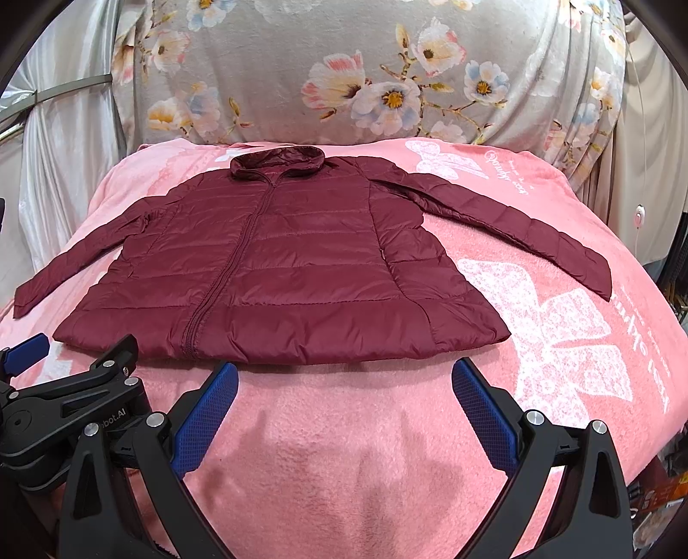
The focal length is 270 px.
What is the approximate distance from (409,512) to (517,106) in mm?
1012

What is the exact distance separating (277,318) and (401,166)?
53.1 centimetres

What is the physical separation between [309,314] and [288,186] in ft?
1.16

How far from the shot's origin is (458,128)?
0.70m

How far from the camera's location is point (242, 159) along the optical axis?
565 millimetres

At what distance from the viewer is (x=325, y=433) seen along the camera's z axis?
0.568 feet

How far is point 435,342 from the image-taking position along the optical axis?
0.641 ft

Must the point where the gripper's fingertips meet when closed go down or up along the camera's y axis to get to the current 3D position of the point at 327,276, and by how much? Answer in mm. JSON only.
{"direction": "up", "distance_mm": 49}

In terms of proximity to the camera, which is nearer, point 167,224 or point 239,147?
point 167,224

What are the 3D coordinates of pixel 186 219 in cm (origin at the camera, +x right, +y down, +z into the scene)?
(-27.8, -12.1, 39.5)

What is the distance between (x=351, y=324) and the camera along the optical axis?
20.8 centimetres

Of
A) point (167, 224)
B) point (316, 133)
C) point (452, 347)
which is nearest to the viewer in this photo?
point (452, 347)

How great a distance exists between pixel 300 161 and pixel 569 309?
0.63m

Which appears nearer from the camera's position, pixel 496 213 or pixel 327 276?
pixel 327 276

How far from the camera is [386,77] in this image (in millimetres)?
568

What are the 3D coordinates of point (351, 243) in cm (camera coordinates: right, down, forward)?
(0.7, -5.5, 32.0)

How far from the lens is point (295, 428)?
0.17 meters

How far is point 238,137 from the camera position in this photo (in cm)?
72.7

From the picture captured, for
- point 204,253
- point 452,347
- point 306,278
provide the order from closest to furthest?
point 452,347 → point 306,278 → point 204,253

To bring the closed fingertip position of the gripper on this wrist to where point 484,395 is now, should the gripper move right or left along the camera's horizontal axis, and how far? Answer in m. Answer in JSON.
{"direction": "right", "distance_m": 0.048}

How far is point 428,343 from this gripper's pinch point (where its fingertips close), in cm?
9.1

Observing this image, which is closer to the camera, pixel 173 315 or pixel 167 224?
pixel 173 315

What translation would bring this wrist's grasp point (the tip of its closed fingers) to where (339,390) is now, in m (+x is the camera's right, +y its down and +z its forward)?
(-0.006, 0.043, 0.070)

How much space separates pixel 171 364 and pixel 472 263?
0.36m

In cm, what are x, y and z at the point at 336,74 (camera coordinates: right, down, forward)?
(-2.5, -58.2, 54.9)

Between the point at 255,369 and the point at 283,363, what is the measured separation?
3.7 centimetres

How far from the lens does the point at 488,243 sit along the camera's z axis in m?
0.36
